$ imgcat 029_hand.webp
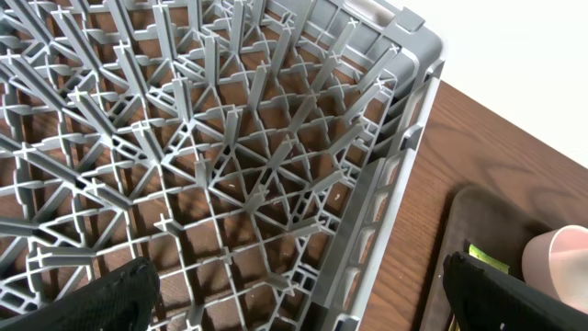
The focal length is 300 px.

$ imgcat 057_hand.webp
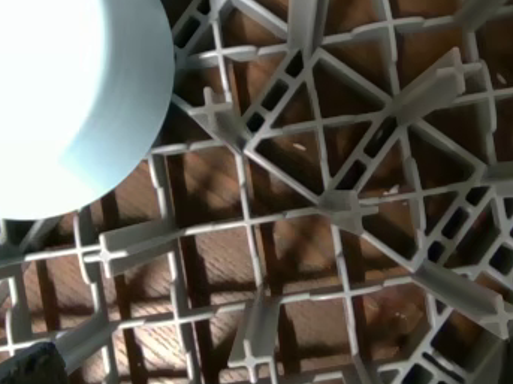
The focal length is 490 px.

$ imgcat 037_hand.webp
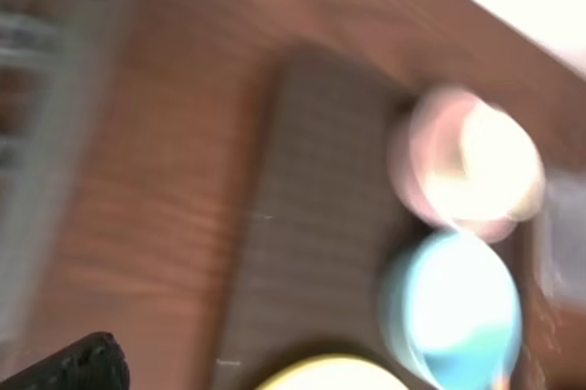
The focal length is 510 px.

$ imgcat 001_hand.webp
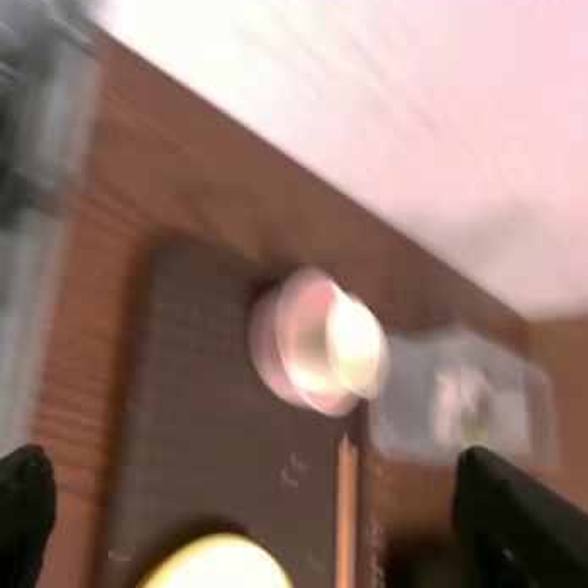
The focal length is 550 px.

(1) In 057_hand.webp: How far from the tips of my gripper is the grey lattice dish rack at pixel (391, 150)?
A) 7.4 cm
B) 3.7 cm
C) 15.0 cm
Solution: C)
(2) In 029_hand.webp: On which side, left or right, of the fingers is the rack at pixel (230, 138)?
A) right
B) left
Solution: B)
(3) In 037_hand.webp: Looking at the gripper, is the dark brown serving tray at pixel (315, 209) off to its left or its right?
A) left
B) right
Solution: A)
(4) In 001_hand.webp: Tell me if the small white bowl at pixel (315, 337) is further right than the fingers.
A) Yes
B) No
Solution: A)
